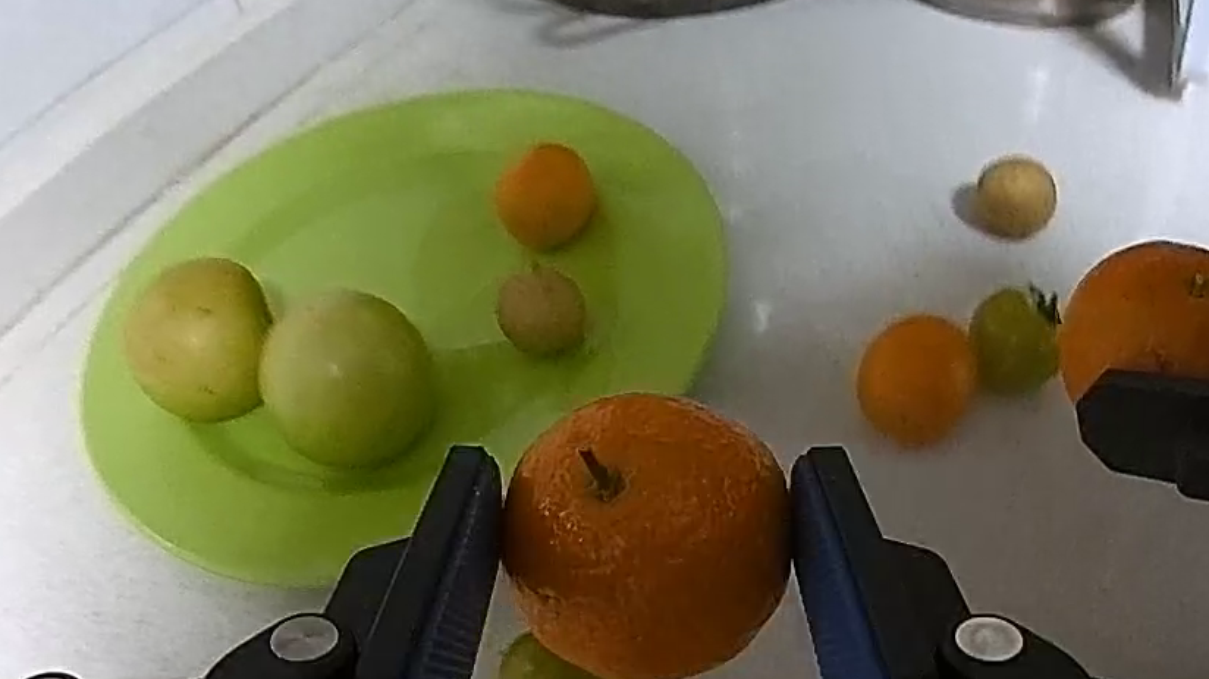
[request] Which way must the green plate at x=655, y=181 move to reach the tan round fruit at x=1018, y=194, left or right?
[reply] Right.
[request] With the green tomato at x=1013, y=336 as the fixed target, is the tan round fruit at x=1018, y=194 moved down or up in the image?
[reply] Down.
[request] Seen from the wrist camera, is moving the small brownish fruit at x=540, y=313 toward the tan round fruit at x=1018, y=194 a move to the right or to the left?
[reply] Right.
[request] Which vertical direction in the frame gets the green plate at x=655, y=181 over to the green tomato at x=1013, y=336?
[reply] Down.
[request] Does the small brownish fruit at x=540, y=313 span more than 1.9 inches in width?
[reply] No.
